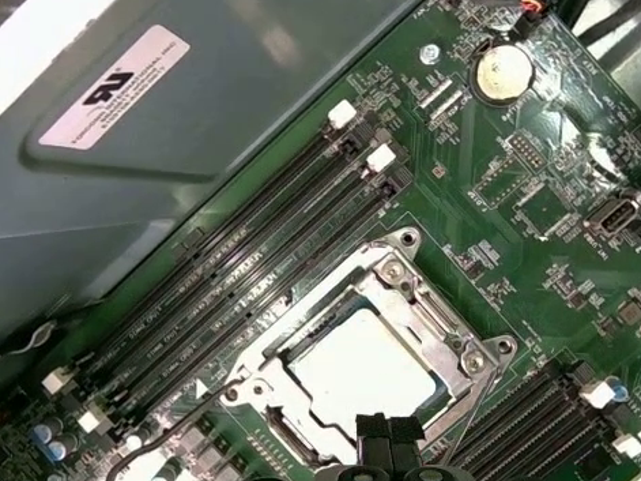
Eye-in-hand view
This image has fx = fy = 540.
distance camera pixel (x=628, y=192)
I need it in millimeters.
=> 190 mm
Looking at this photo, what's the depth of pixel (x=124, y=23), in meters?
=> 0.085 m
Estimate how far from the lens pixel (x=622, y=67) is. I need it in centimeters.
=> 20.2 cm
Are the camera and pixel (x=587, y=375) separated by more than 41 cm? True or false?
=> false
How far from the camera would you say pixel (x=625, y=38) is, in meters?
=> 0.202 m
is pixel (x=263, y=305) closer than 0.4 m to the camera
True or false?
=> true
